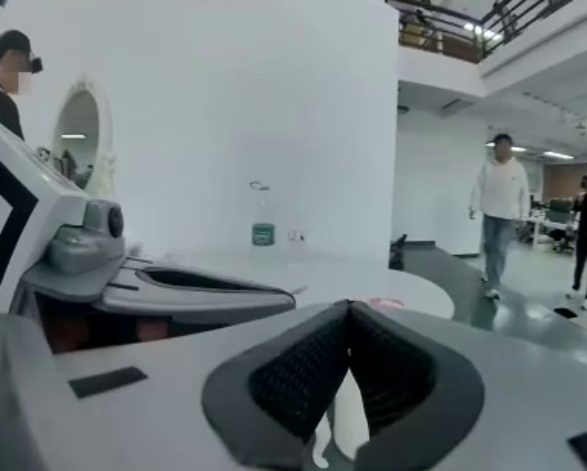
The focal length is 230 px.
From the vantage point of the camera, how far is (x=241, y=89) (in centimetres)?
87.7

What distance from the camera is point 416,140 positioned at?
10.727ft

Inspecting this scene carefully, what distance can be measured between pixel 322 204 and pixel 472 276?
2.62m

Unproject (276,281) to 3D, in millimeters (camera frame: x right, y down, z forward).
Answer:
(-57, 152, 791)

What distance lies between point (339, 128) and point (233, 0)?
2.700 ft

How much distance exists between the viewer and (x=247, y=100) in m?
0.89

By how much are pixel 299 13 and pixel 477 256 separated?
453.7 cm

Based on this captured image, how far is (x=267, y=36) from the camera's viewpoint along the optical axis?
81.5cm

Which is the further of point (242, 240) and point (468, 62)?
point (468, 62)

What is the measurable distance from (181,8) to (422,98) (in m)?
3.08

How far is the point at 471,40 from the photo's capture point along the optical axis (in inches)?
70.52

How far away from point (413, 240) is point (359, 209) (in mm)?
3264

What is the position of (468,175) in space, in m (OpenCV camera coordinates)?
(3.085, -0.992, 3.266)

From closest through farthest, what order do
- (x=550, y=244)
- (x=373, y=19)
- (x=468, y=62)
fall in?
(x=373, y=19) < (x=468, y=62) < (x=550, y=244)

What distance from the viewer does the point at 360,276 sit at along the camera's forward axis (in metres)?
0.81

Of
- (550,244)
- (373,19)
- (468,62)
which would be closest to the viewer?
(373,19)

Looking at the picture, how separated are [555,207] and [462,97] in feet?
10.28

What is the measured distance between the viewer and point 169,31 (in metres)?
0.82

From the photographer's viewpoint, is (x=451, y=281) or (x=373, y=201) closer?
(x=373, y=201)

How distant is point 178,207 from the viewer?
0.99m

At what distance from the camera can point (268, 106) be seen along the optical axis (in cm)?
88.7

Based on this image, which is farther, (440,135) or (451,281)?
(440,135)

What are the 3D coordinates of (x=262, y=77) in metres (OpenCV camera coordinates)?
(-0.161, -0.654, 0.860)
